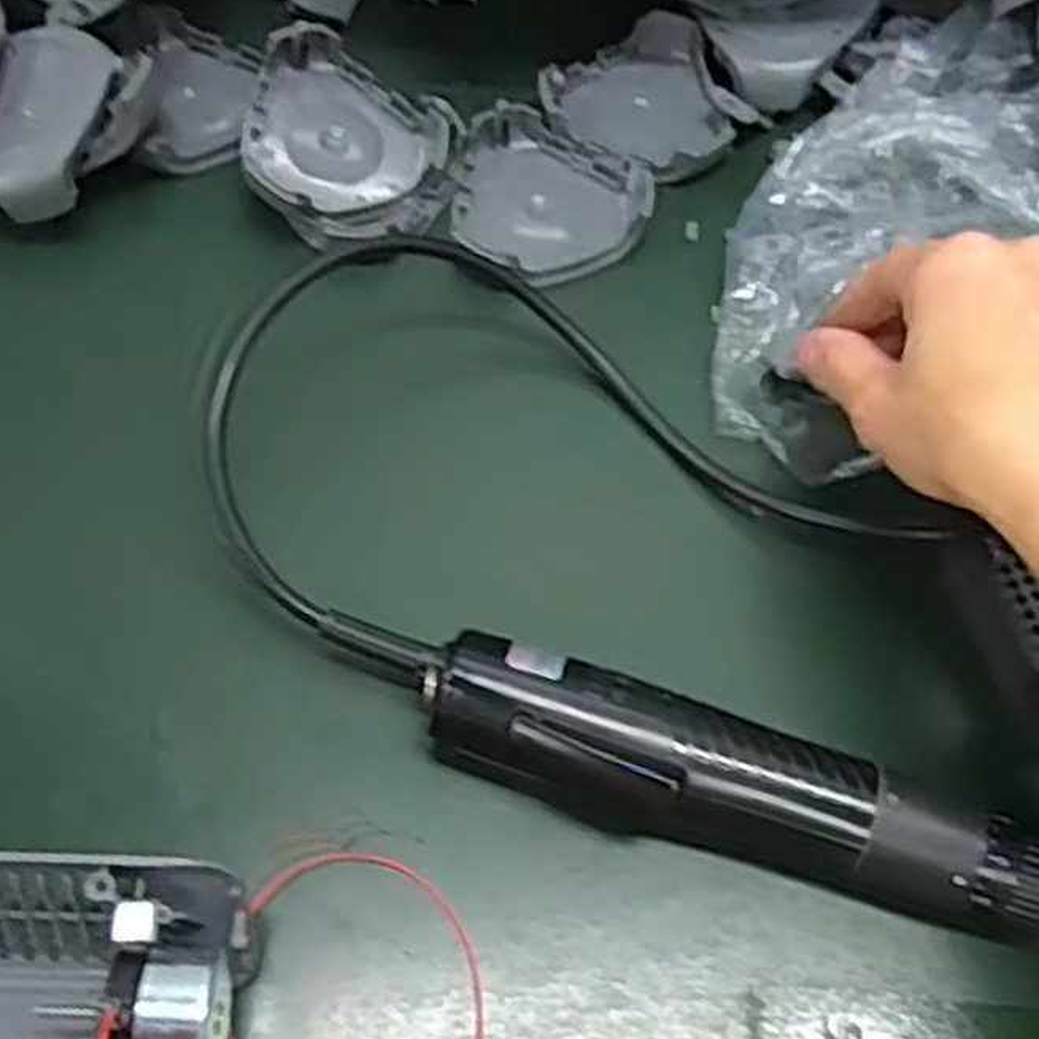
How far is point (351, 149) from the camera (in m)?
0.447
